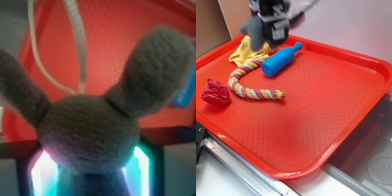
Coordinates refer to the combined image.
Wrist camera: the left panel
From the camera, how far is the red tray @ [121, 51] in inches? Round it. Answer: ~8 inches.
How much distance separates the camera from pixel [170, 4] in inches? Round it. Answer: ~7 inches.
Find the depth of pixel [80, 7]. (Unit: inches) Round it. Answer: ~7 inches.
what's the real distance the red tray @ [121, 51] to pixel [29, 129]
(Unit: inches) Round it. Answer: ~7 inches.
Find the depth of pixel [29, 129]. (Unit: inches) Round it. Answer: ~8 inches.
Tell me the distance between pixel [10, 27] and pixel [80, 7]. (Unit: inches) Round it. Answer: ~4 inches.
